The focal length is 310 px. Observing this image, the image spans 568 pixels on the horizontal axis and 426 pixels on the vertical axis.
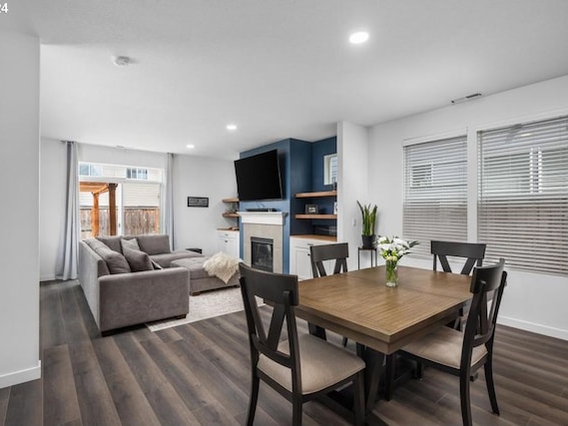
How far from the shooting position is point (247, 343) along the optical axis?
291cm

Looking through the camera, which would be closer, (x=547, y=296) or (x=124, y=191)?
(x=547, y=296)

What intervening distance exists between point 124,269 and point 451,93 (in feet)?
13.6

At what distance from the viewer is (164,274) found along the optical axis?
344 centimetres

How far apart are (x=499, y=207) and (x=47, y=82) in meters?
4.99

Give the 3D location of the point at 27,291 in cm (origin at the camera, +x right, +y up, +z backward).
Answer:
(-190, -58, -225)

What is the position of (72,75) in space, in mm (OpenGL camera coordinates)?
(-2047, 1331, -2942)

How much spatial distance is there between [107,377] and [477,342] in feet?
8.38

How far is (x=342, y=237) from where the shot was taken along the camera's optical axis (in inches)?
174

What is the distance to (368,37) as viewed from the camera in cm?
235

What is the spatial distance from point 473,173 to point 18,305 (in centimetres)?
456

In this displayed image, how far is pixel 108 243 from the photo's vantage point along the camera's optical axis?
532 centimetres

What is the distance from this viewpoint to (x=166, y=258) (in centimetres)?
555

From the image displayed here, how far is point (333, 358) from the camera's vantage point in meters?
1.68

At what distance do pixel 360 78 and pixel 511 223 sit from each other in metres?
2.28

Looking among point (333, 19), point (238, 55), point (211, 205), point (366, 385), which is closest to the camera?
point (366, 385)

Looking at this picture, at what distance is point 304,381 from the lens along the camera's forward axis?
1488 millimetres

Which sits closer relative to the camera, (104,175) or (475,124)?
(475,124)

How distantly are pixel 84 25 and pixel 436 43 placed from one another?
2653 mm

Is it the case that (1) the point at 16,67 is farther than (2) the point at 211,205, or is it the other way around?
(2) the point at 211,205

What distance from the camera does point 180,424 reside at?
71.4 inches

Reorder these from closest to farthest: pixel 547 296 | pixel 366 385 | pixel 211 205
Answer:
pixel 366 385
pixel 547 296
pixel 211 205

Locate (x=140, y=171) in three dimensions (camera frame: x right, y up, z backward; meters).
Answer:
(-3.16, 0.92, -6.70)
